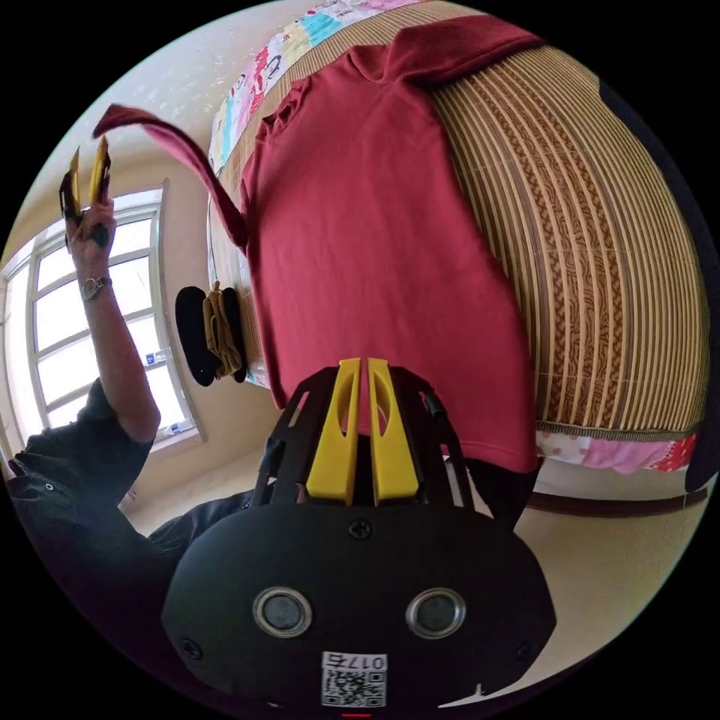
[INFO] the spot at pixel x=220, y=355 vs the spot at pixel x=436, y=382 closest: spot at pixel x=436, y=382
[INFO] the spot at pixel x=220, y=355 distance from the spot at pixel x=436, y=382 (metres): 0.786
